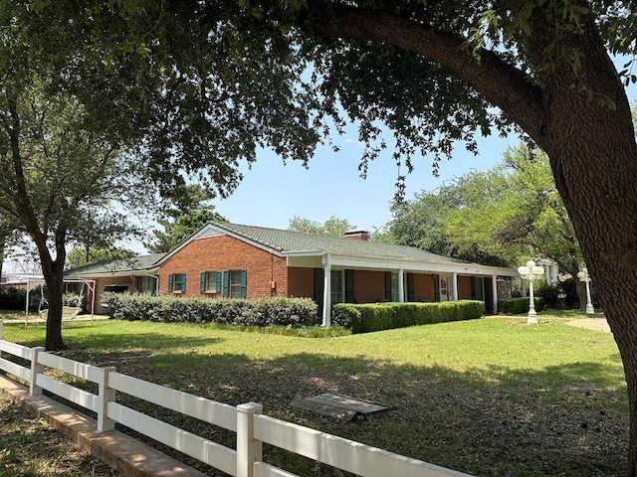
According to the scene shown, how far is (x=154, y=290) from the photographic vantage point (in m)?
28.4

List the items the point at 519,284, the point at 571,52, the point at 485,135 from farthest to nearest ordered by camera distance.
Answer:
the point at 519,284
the point at 485,135
the point at 571,52

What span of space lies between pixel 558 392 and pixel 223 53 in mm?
7319

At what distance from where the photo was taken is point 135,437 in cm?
545

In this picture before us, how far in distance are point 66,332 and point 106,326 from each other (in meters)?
2.96

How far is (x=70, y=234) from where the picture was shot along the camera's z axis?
41.4 feet

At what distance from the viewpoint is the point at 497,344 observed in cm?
1348

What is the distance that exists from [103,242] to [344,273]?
1146 centimetres

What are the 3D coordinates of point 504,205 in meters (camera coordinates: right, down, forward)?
(10.72, -1.93, 26.94)

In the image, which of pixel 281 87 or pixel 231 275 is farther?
pixel 231 275

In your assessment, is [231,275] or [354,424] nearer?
[354,424]

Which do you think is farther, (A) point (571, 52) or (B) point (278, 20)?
(B) point (278, 20)

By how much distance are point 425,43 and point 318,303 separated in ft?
56.7

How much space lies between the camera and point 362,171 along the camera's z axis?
25.8ft

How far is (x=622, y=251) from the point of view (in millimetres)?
2994

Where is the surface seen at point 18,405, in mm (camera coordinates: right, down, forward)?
(-4428, 2475, 6883)

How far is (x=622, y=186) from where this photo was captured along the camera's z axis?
3.03m

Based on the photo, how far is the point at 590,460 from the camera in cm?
455

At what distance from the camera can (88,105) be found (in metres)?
7.27

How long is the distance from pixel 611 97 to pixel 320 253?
593 inches

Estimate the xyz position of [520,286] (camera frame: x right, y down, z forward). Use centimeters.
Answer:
(1631, 391, 3775)

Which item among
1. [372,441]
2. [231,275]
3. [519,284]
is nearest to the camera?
[372,441]

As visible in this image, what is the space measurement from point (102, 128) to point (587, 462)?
777 cm
